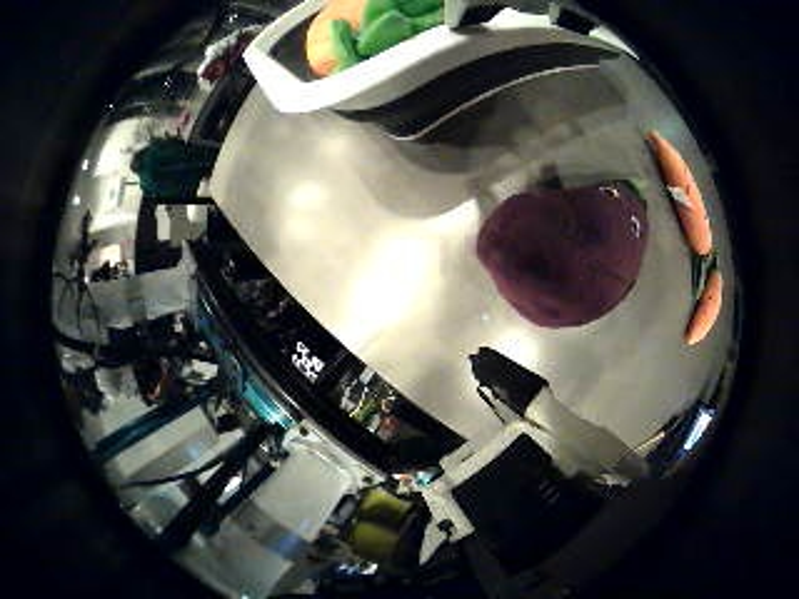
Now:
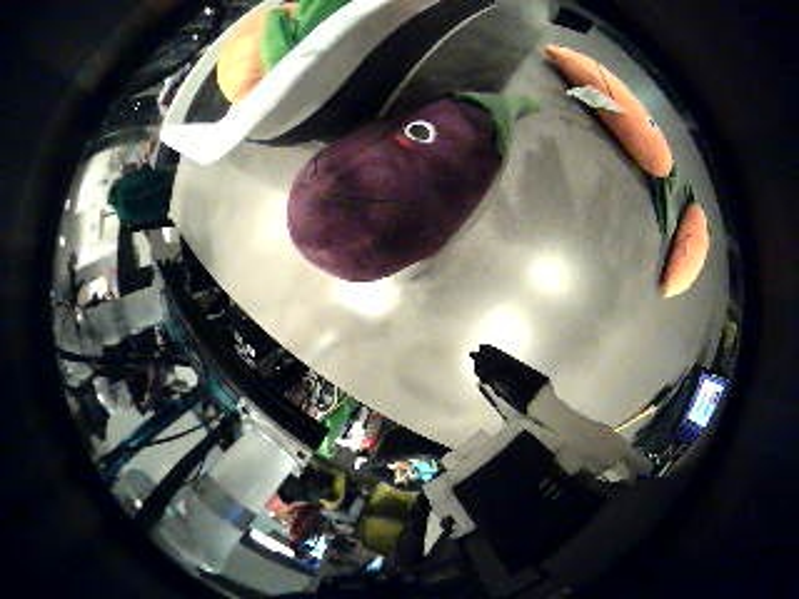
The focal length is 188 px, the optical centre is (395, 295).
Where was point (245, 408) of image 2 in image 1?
[304, 426]
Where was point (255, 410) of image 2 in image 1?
[322, 434]
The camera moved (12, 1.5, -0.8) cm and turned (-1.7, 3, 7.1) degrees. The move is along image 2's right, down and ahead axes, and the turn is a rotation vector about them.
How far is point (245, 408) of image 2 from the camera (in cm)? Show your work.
In image 1: (304, 426)
Lens distortion: too large to triangulate
Depth ~ 20.7 cm
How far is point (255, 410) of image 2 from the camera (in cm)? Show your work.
In image 1: (322, 434)
Lens distortion: too large to triangulate
Depth ~ 20.3 cm
